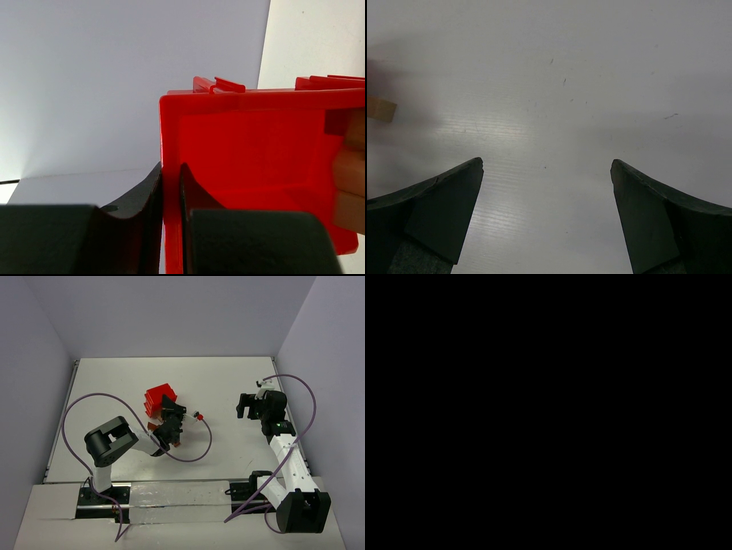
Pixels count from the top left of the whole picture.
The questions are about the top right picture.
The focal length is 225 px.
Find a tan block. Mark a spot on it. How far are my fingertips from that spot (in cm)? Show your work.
Where the fingertips would meet: pixel (546, 163), depth ≈ 14.9 cm
Tan block: pixel (379, 109), depth ≈ 31.1 cm
Ahead = object depth - fingertip depth = 31.1 - 14.9 = 16.2 cm
Right of the fingertips ≈ -24.0 cm
Down from the fingertips ≈ -5.6 cm
Total distance = √(ahead² + right² + down²) = √(16.2² + (-24.0)² + (-5.6)²) = 29.5 cm
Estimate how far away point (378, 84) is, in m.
0.350
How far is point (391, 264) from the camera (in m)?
0.071
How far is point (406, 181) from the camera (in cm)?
32.2
